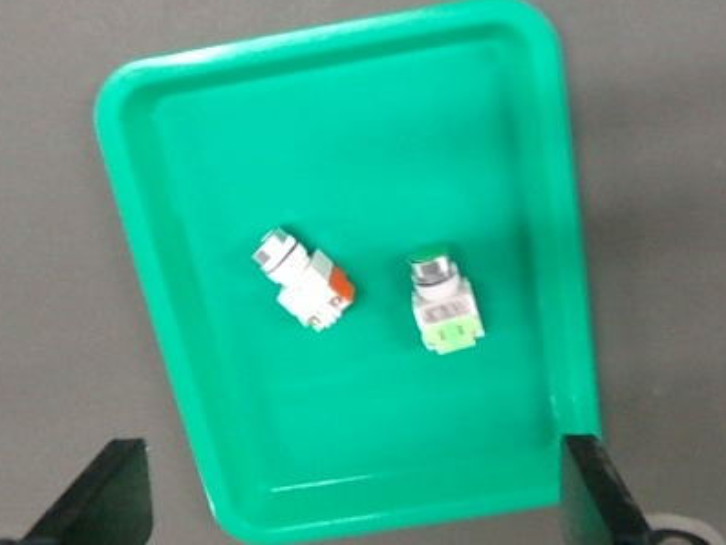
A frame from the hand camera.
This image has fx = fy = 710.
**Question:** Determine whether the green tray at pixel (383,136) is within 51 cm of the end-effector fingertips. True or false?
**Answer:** true

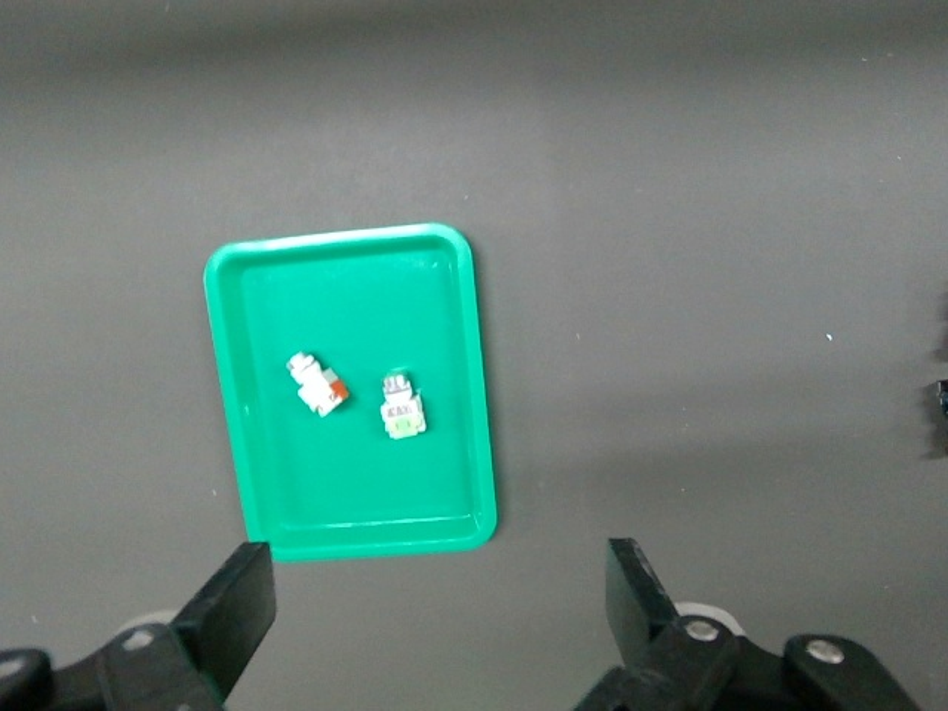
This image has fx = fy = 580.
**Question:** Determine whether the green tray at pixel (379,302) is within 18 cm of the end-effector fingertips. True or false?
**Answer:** false

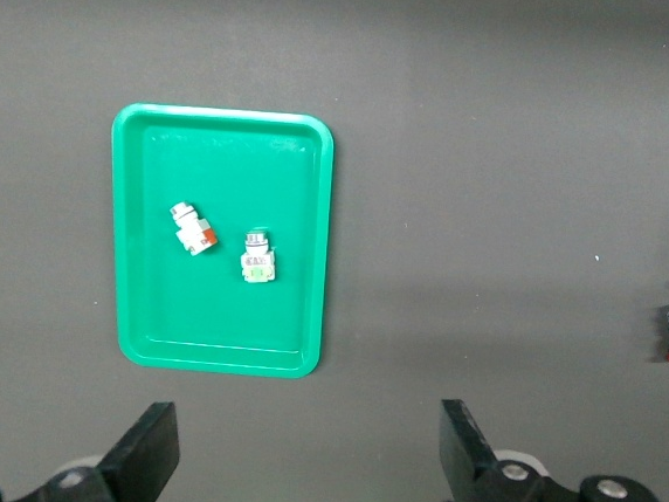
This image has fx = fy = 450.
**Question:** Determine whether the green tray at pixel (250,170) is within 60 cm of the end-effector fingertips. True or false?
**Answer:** true

